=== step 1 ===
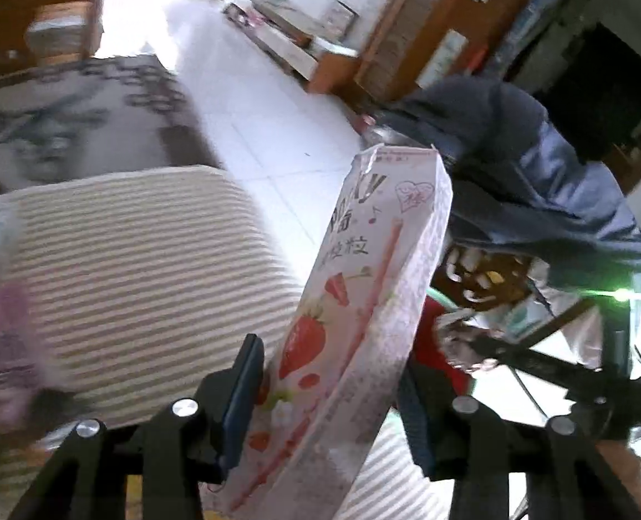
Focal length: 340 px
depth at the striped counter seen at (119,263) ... 0.27m.
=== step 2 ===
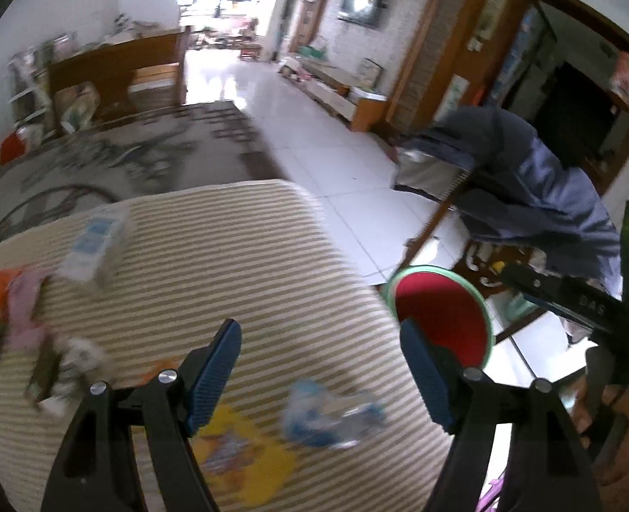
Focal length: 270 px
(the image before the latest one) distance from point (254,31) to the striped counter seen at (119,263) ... 3.21m.
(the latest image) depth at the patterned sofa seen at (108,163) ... 0.35m.
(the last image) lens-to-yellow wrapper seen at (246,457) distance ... 0.15m.
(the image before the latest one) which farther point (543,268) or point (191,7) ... Point (191,7).
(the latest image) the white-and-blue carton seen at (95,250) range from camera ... 0.21m.
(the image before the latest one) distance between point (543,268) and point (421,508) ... 0.48m.
